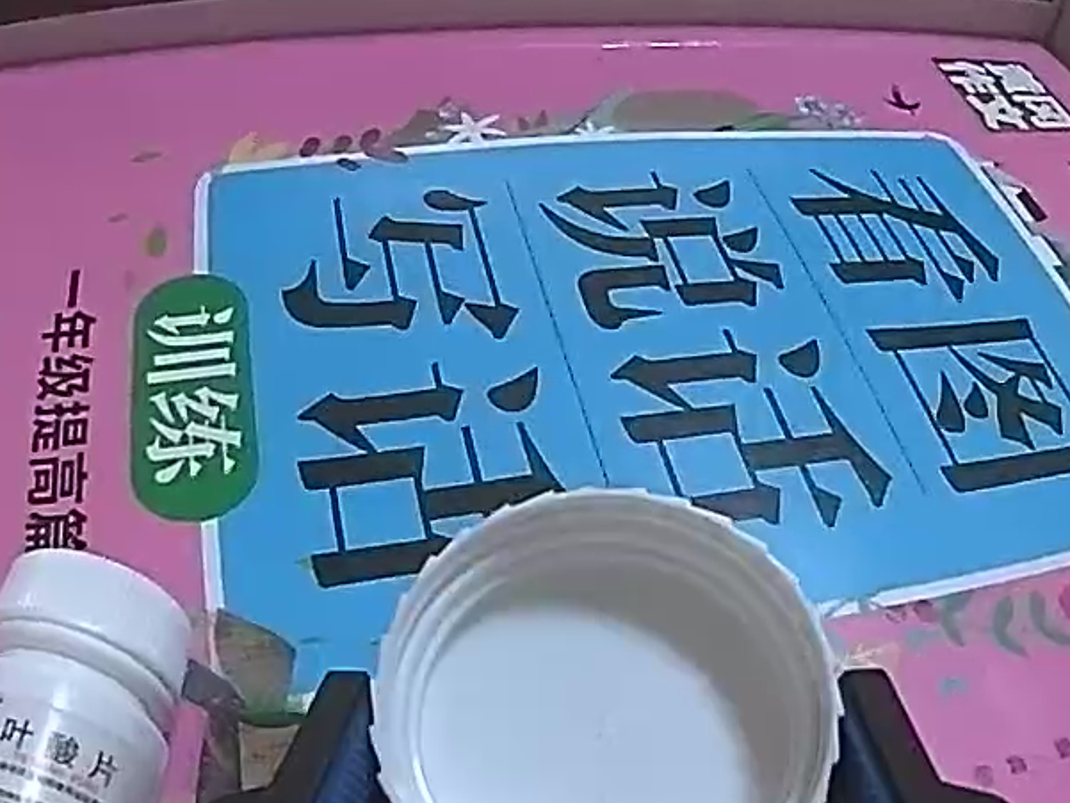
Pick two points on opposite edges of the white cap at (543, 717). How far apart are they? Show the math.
Real span: about 4.9 cm
Edge pixels: (374, 717), (835, 717)
Apparent span = 835 - 374 = 461 px
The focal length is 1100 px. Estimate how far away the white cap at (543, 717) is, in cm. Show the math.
Distance from the camera = focal length * real span / apparent span = 1100 * 4.9 / 461 = 11.7 cm
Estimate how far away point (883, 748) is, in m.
0.102
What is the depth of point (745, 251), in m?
0.201
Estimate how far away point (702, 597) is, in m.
0.121
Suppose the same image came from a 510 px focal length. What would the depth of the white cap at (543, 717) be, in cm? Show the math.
Distance from the camera = focal length * real span / apparent span = 510 * 4.9 / 461 = 5.4 cm
